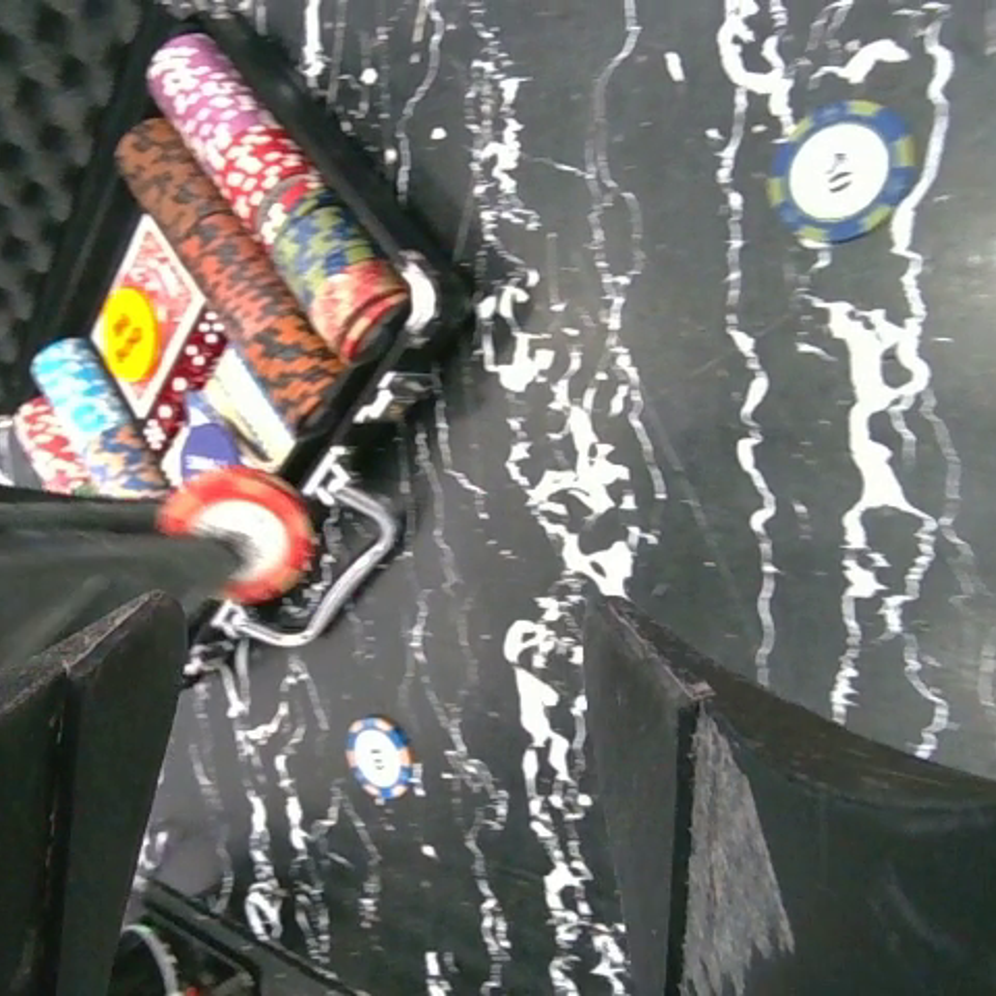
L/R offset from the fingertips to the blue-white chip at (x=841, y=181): 13 cm right
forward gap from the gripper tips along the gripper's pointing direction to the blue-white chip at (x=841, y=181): 16 cm
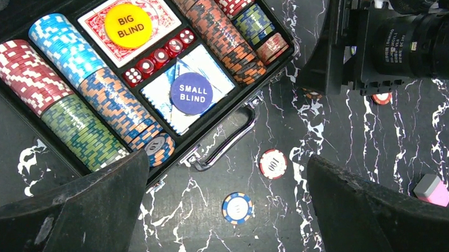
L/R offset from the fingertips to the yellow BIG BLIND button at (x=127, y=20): 11 cm left
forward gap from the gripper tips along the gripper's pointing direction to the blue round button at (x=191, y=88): 14 cm
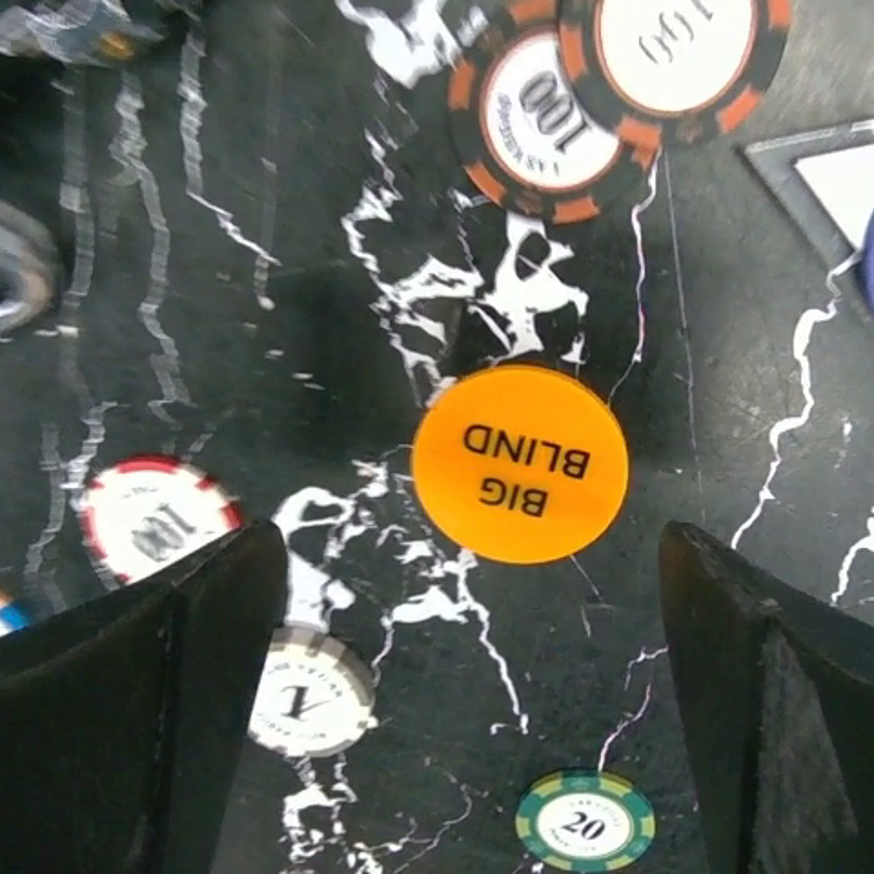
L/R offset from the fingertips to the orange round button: 1 cm right
